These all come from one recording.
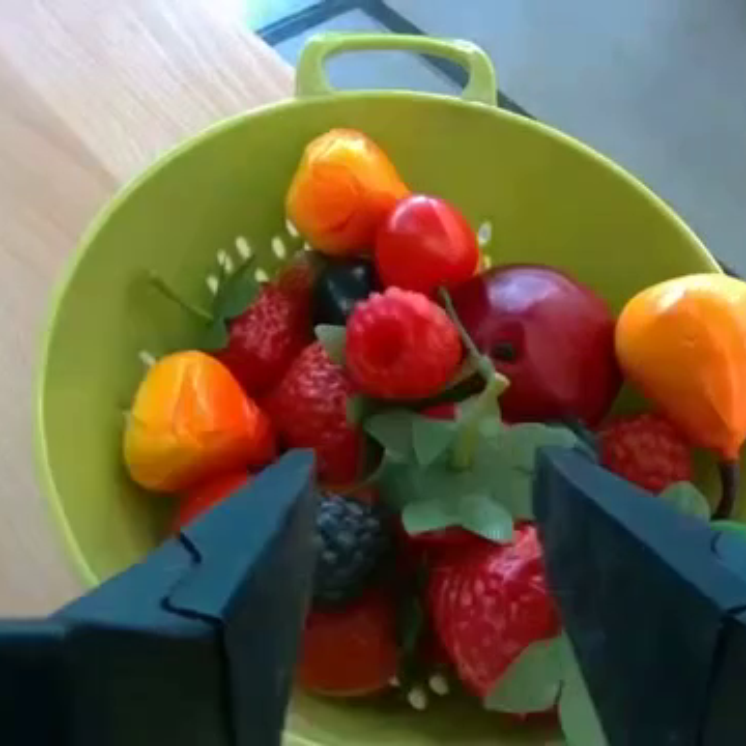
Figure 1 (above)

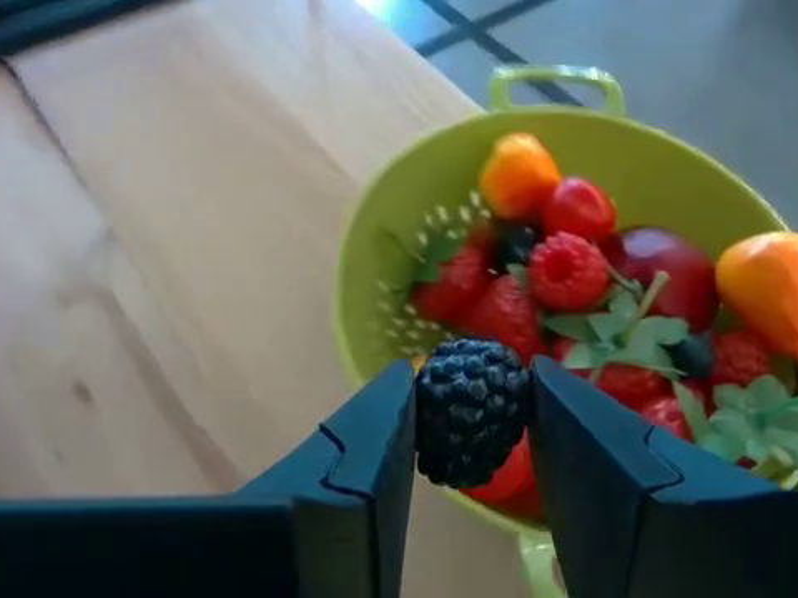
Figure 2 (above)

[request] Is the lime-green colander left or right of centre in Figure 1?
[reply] Right
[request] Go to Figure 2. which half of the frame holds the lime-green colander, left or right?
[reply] Right
